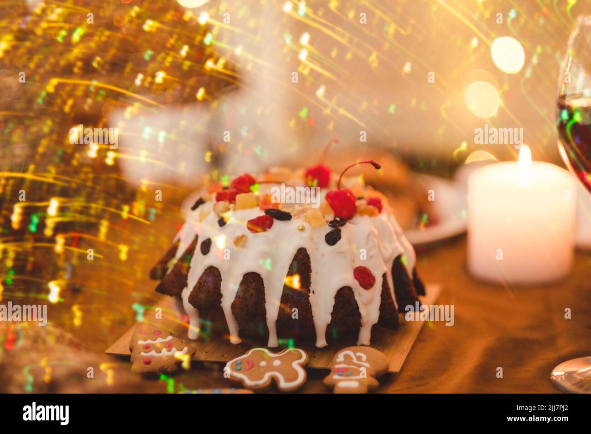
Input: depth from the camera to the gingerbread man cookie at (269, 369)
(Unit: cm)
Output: 66.6
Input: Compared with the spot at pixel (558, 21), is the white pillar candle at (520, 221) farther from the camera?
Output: No.
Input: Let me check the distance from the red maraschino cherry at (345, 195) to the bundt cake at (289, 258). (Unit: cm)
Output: 7.1
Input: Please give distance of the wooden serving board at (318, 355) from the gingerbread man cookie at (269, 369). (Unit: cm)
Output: 5.3
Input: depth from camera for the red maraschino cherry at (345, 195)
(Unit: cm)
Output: 73.7
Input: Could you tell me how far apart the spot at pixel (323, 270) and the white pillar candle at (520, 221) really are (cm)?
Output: 22.5
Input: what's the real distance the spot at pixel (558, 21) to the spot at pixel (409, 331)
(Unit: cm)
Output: 67.6
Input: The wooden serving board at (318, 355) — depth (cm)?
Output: 70.4
